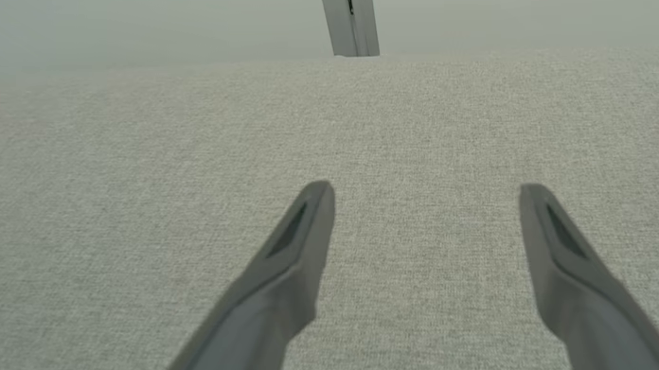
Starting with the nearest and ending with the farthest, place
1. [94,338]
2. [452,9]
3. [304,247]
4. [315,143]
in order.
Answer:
1. [304,247]
2. [94,338]
3. [315,143]
4. [452,9]

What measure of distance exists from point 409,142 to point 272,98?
13.3 centimetres

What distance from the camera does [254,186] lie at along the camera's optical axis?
0.284 m

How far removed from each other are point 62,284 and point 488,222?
8.41 inches

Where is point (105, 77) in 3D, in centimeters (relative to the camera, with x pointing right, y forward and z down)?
(-21.7, 49.1, -10.6)

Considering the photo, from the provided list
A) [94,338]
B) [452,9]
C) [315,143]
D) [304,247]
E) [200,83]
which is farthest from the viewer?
[452,9]

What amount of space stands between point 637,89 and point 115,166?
36.1 cm

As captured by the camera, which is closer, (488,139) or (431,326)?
(431,326)

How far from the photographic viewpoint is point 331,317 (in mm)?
207

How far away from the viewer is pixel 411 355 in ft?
0.611

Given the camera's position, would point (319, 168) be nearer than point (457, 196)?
No

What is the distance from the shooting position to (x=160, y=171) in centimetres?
31.5

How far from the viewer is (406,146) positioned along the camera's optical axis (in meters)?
0.286

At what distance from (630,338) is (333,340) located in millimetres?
147

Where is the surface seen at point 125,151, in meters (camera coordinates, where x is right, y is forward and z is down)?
(-0.137, 0.344, -0.023)

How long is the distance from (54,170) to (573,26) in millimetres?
644

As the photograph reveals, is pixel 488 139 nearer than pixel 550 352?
No

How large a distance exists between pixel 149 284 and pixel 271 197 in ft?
0.240

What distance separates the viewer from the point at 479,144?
27.5 centimetres

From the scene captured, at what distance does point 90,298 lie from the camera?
0.245m

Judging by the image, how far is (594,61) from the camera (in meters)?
0.348

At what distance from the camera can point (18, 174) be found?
0.349 m

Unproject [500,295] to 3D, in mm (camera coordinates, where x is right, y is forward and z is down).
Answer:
(73, 195, 48)
